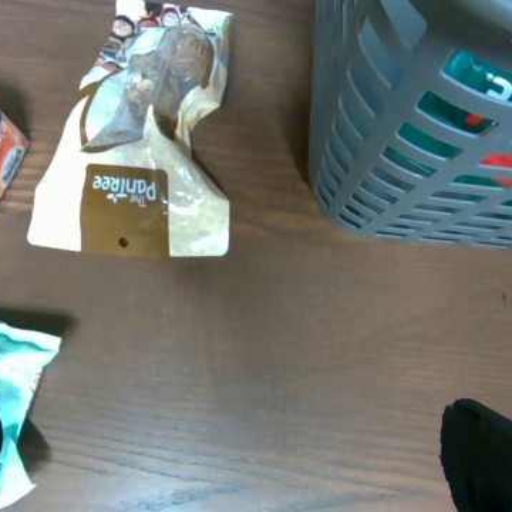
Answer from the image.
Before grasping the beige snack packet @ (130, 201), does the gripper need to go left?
yes
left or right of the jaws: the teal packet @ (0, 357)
I'm going with left.
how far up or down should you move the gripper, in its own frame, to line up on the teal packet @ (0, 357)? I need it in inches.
Move the gripper 4.5 inches down.
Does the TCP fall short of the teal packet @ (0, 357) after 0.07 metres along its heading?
yes
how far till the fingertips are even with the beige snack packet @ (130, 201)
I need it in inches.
Approx. 9.7 inches.
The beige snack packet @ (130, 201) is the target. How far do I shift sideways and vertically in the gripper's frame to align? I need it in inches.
Go 2.6 inches left and 1.5 inches down.
